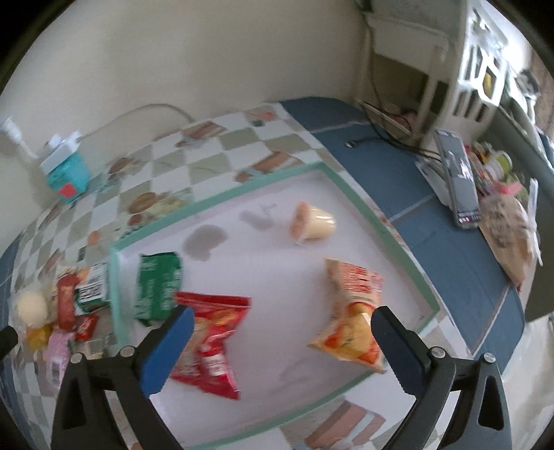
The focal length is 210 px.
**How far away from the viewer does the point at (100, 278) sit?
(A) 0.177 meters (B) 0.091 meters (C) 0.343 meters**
(A) 0.177 meters

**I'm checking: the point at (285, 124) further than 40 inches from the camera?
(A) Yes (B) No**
(B) No

